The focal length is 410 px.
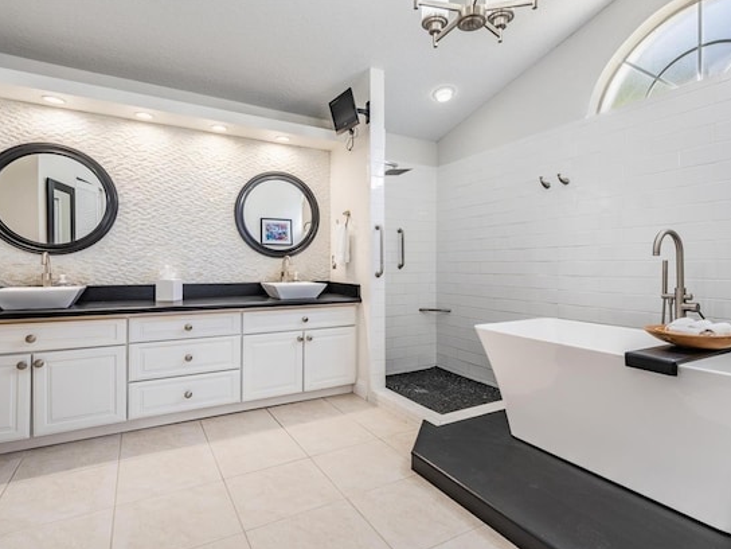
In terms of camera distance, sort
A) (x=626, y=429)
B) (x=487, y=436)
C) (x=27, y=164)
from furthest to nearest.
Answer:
(x=27, y=164) > (x=487, y=436) > (x=626, y=429)

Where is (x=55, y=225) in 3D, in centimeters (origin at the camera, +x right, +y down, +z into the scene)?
(-222, -35, 298)

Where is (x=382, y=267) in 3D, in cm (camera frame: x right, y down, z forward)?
(14, -6, 336)

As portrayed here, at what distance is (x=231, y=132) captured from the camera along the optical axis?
3.49 meters

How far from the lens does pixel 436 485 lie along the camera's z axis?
6.75ft

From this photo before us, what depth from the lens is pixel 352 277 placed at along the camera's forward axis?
143 inches

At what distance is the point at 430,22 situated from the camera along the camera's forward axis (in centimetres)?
192

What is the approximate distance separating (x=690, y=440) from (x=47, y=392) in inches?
130

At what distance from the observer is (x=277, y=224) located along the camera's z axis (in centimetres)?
381

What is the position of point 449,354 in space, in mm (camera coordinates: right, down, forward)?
(917, 872, 4405)

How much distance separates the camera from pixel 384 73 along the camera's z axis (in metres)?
3.43

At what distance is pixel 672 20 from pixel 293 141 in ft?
9.62

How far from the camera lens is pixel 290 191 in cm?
386

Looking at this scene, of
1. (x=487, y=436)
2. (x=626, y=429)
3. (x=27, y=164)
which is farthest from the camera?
(x=27, y=164)

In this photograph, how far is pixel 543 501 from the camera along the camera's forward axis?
1760mm

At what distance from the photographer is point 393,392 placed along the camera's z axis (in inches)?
131

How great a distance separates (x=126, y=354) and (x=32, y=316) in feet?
1.78

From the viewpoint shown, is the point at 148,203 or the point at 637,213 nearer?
the point at 637,213

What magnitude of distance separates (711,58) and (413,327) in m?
3.17

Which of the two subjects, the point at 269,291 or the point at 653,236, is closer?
the point at 653,236

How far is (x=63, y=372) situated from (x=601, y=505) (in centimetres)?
298

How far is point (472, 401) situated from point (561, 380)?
4.84ft

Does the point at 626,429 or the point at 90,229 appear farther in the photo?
the point at 90,229
